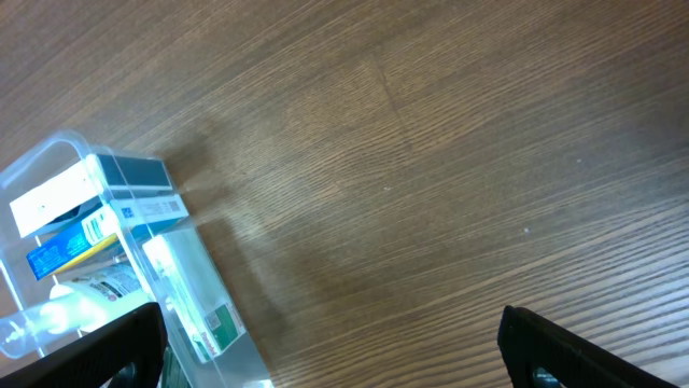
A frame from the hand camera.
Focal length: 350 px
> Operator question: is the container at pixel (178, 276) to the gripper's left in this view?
Yes.
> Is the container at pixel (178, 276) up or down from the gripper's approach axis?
Down.
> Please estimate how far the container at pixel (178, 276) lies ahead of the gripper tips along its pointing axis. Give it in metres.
0.175 m.
